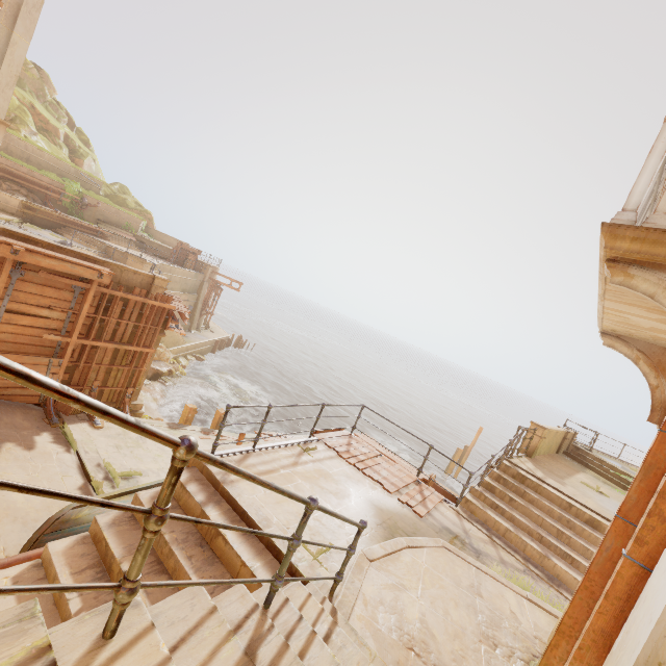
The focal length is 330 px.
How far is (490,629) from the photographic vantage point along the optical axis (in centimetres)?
448

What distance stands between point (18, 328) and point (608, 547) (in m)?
14.0

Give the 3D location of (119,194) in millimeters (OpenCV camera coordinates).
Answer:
(-22778, -14797, 35469)

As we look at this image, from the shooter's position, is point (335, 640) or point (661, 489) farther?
point (335, 640)

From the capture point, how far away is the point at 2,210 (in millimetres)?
19516

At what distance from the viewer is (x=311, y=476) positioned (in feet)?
22.1

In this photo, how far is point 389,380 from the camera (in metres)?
79.1

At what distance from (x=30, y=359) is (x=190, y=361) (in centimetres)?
1991

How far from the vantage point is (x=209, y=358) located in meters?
35.7

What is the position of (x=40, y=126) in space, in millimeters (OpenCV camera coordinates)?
(-25497, -17979, 28984)

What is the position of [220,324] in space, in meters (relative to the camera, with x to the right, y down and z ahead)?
(-19.71, -1.54, 58.12)

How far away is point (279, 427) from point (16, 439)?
1864 cm

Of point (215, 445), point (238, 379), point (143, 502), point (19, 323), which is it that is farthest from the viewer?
point (238, 379)

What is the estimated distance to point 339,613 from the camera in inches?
137

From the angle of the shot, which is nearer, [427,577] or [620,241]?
[620,241]

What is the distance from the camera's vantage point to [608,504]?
980 centimetres

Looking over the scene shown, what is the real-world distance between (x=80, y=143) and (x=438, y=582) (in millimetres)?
48013

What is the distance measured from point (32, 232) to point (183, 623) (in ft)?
75.7

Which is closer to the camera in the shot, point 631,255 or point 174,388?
point 631,255

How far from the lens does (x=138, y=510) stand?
4.58ft

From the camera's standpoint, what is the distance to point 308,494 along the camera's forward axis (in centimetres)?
605

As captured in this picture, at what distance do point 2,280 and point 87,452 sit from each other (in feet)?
17.2

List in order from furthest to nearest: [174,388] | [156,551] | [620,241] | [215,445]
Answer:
[174,388]
[215,445]
[156,551]
[620,241]
